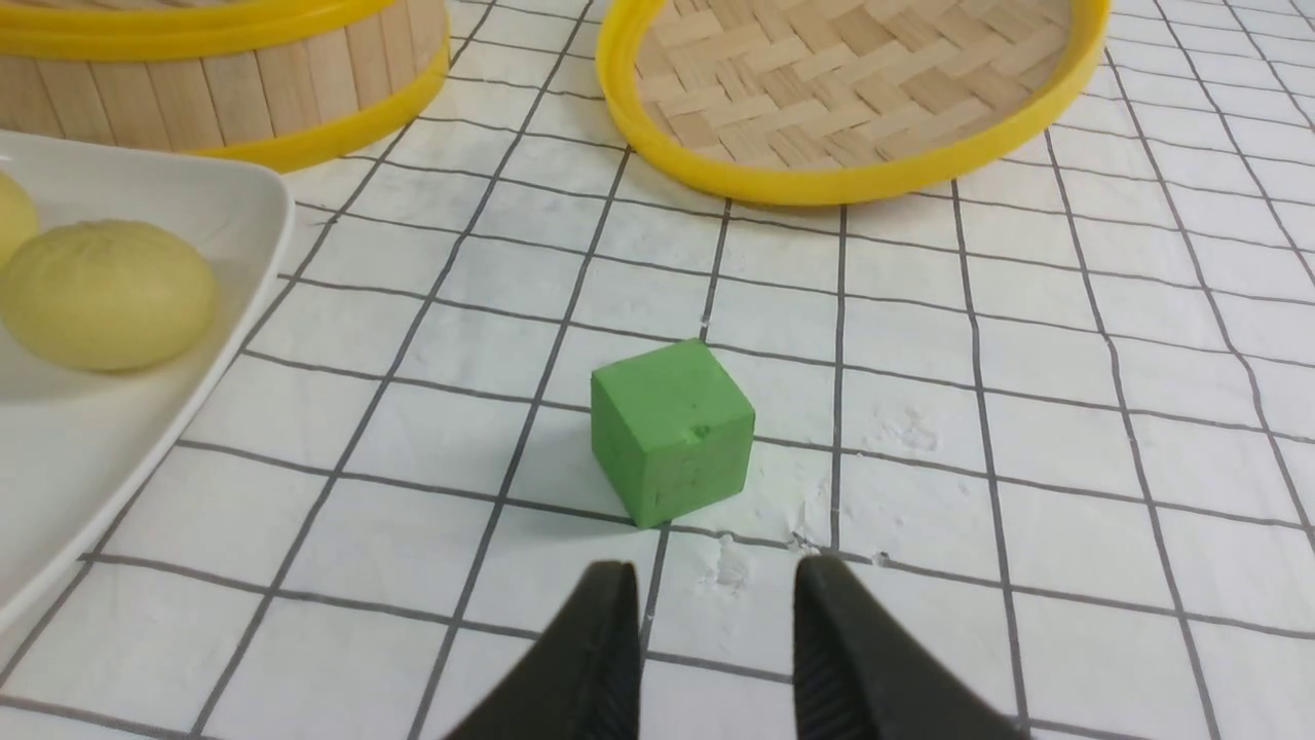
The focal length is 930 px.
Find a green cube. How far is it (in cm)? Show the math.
Pixel: (671, 431)
Endpoints: (643, 354), (704, 507)
Size in the image = sqrt((704 - 643)**2 + (507 - 354)**2) = 165 px
True size ~ 4.7 cm
Depth = focal length * true size / size in the image = 930 * 4.7 / 165 = 26.5 cm
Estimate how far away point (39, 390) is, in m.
0.277
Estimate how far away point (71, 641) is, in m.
0.230
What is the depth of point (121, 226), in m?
0.276
